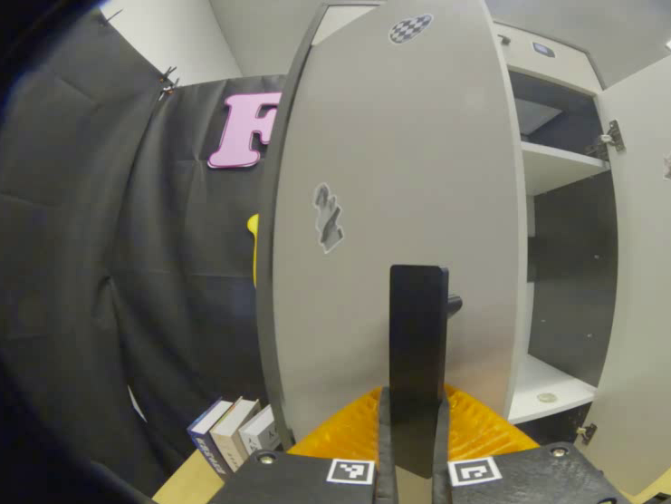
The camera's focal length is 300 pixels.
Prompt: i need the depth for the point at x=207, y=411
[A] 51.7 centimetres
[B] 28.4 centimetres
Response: A

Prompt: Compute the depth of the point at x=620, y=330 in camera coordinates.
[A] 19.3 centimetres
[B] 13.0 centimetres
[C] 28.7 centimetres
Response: C

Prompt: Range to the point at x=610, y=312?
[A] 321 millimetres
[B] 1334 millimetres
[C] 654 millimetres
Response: A

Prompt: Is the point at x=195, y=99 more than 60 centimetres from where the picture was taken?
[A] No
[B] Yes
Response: B

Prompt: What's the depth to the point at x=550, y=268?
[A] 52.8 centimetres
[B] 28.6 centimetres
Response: A

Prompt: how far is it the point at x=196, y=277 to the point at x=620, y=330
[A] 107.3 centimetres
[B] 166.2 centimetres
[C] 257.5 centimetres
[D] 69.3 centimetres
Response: A

